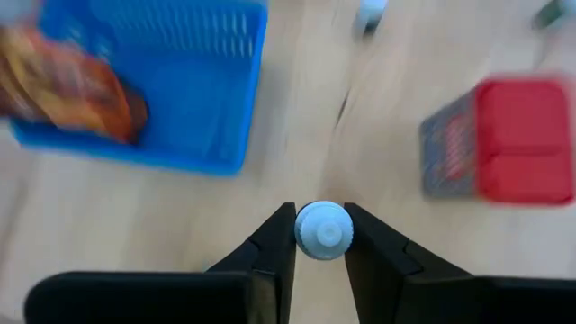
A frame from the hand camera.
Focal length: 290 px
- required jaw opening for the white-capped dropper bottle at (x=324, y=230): 1.7 centimetres
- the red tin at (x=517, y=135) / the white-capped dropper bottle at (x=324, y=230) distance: 12.3 centimetres
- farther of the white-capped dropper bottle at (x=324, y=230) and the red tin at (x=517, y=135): the red tin
